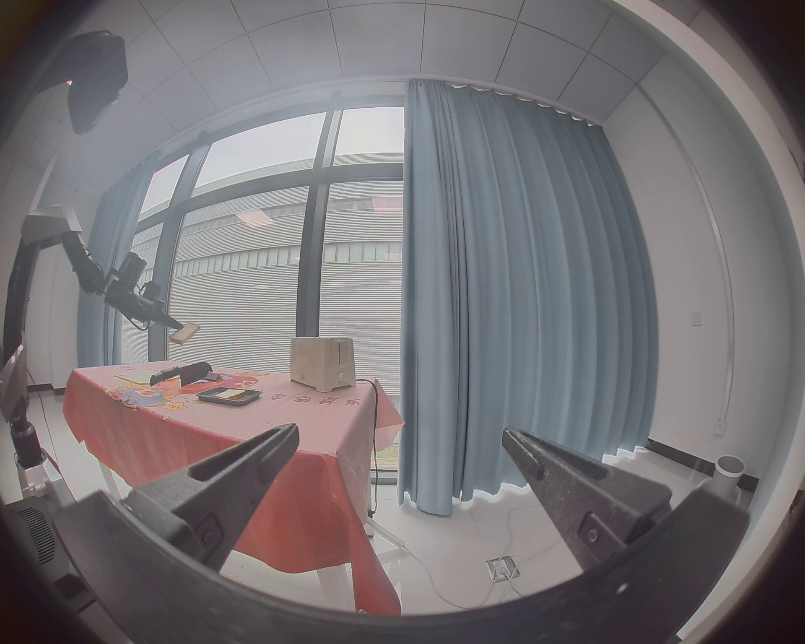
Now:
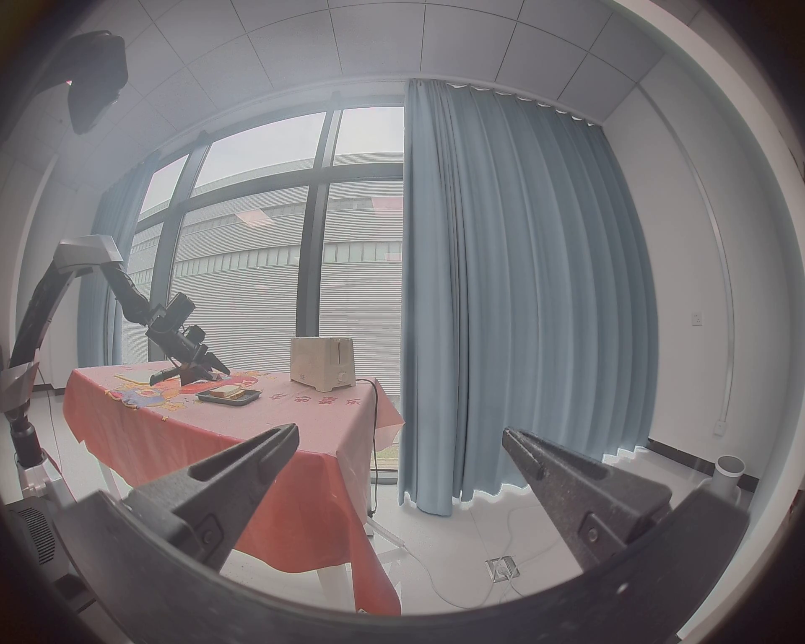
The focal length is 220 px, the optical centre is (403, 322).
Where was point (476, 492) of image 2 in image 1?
[476, 492]
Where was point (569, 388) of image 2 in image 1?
[569, 388]
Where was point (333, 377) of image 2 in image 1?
[333, 378]
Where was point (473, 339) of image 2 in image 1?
[474, 339]
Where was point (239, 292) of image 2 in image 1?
[239, 292]
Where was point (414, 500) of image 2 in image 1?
[414, 500]
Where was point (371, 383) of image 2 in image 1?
[371, 383]
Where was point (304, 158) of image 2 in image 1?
[304, 158]
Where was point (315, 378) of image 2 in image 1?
[315, 378]
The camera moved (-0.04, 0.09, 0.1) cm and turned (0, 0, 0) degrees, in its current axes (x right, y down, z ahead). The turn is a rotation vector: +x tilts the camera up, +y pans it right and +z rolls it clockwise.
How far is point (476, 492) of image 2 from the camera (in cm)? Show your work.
Match in image 1: (476, 492)
Lens distortion: too large to triangulate
Estimated depth ≈ 106.7 cm
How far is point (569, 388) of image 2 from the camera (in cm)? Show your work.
Match in image 1: (569, 388)
Lens distortion: too large to triangulate
Estimated depth ≈ 104.0 cm
